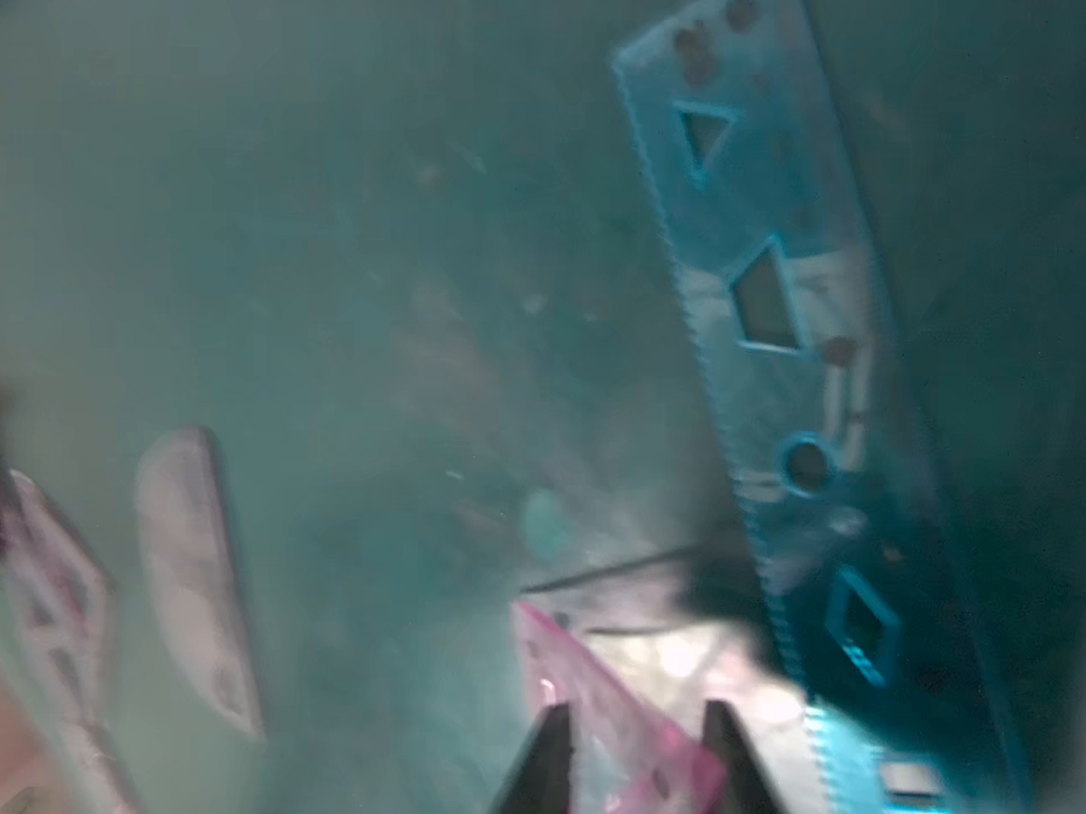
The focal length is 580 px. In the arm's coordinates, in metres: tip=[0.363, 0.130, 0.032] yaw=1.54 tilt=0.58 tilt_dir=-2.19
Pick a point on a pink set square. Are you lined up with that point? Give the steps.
Pink set square: at (616, 809)
Where the gripper would land: (698, 675)
Error right in the picture ≈ -0.018 m
Error up in the picture ≈ -0.036 m
Picture right, in the arm's axes = (cos(yaw), sin(yaw)) = (cos(1.54), sin(1.54)) = (0.031, 1.000)
Picture up, in the arm's axes = (-sin(yaw), cos(yaw)) = (-1.000, 0.031)
Move = error right × picture right + error up × picture up = -0.018 × (0.031, 1.000) + (-0.036) × (-1.000, 0.031) = (0.035, -0.019) m
Target = tip + move = (0.363, 0.130) + (0.035, -0.019) = (0.398, 0.111) m
Distance to move = √(0.035² + (-0.019)²) = 0.040 m
Lined up (within 0.02 m)? 0.040 ≥ 0.02, so no
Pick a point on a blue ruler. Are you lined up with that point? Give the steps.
Blue ruler: at (774, 266)
Where the gripper would land: (698, 675)
Error right in the picture ≈ 0.012 m
Error up in the picture ≈ 0.073 m
Picture right, in the arm's axes = (cos(yaw), sin(yaw)) = (cos(1.54), sin(1.54)) = (0.031, 1.000)
Picture up, in the arm's axes = (-sin(yaw), cos(yaw)) = (-1.000, 0.031)
Move = error right × picture right + error up × picture up = 0.012 × (0.031, 1.000) + 0.073 × (-1.000, 0.031) = (-0.073, 0.014) m
Target = tip + move = (0.363, 0.130) + (-0.073, 0.014) = (0.290, 0.144) m
Distance to move = √((-0.073)² + 0.014²) = 0.074 m
Lined up (within 0.02 m)? 0.074 ≥ 0.02, so no
